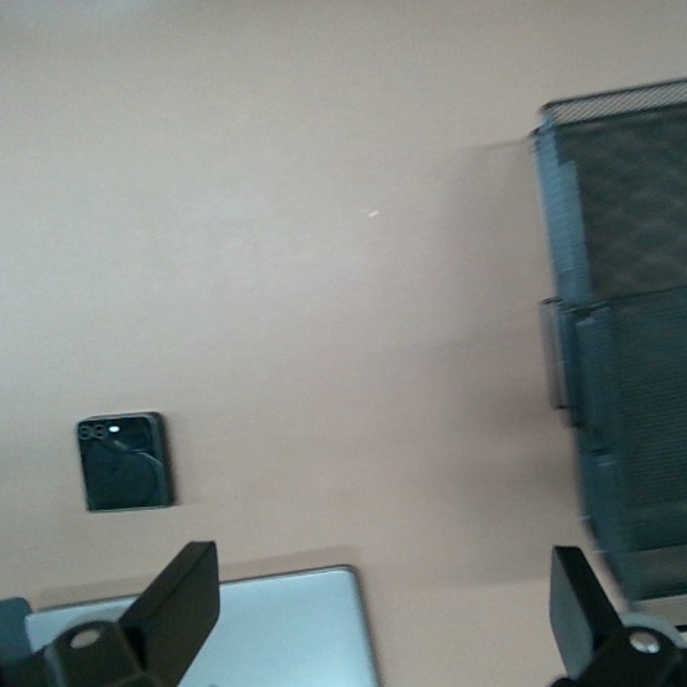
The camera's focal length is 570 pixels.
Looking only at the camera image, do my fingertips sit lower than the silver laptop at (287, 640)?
no
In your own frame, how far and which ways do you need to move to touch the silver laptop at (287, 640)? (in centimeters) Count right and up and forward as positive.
[-11.0, -23.4, 31.4]
